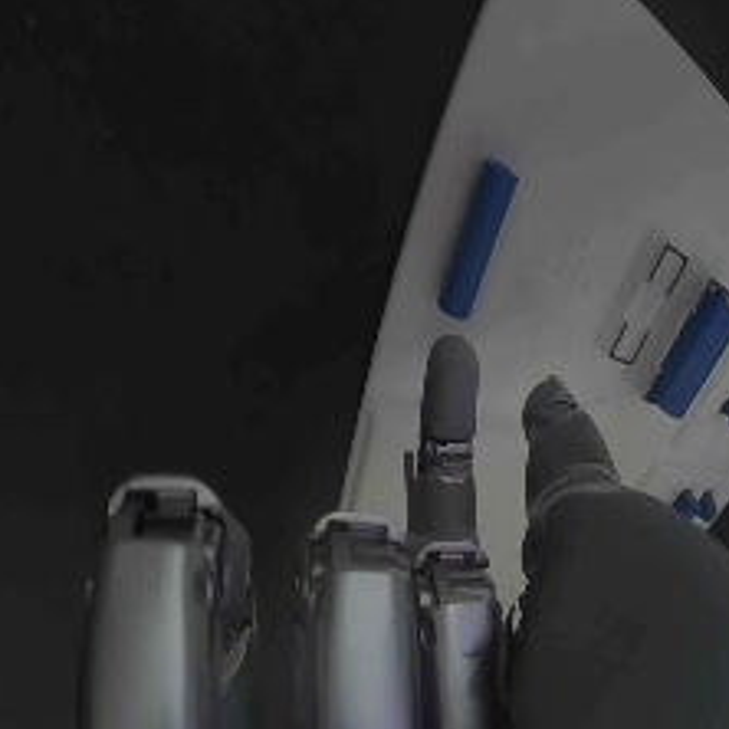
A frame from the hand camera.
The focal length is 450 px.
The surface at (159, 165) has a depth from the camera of 15.4 cm.
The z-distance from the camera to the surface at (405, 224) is 17.6 cm.
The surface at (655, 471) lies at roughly 27.0 cm from the camera.
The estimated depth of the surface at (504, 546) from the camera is 26.3 cm.
